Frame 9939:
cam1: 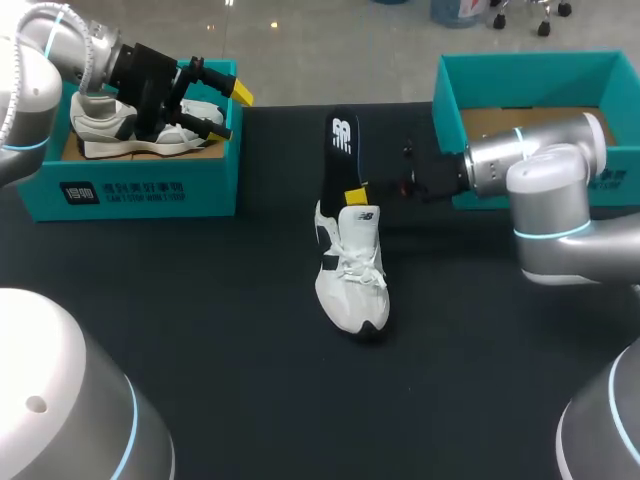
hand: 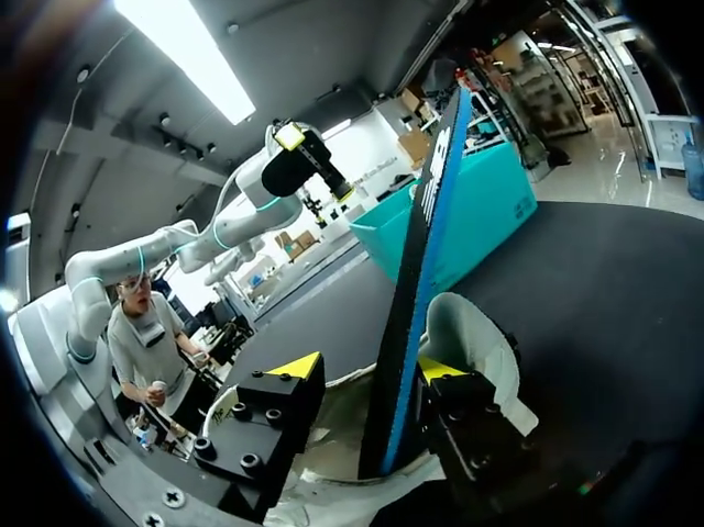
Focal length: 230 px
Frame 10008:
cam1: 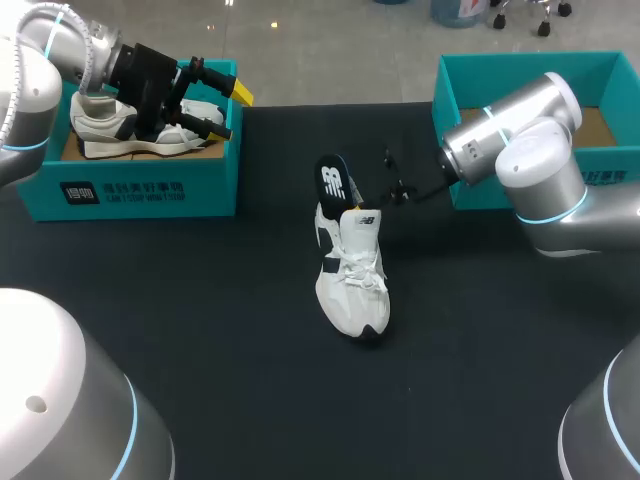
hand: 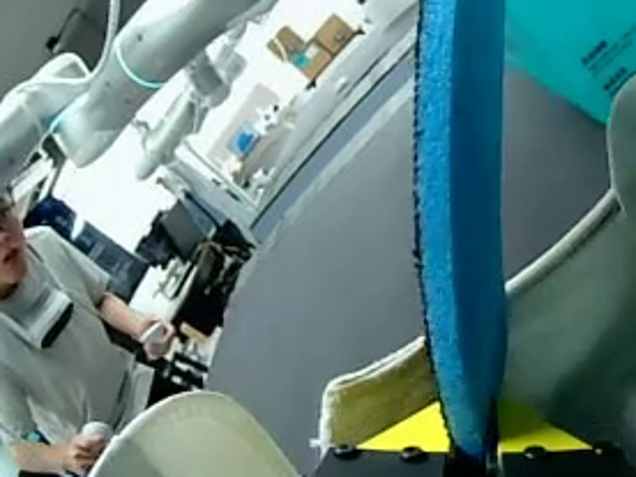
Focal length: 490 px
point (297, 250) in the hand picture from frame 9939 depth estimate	4.28 m
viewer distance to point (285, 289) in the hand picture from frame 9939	1.40 m
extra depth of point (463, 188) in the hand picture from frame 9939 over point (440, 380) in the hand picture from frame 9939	0.23 m
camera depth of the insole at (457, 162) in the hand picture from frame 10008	0.08 m
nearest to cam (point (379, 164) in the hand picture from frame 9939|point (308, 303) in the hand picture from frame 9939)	Point (308, 303) in the hand picture from frame 9939
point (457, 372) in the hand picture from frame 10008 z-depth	0.08 m
